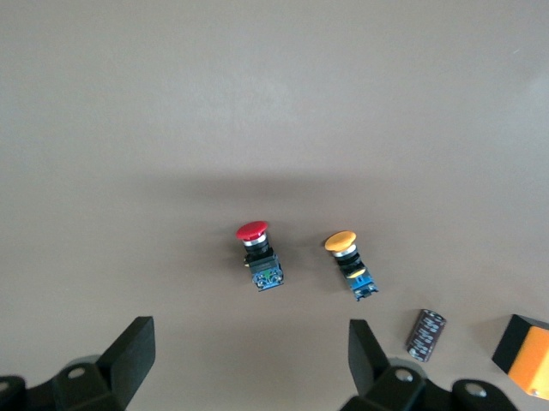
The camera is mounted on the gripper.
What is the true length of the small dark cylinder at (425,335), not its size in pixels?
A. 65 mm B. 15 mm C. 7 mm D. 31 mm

A

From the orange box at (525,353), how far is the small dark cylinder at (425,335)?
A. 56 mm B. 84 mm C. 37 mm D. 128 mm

D

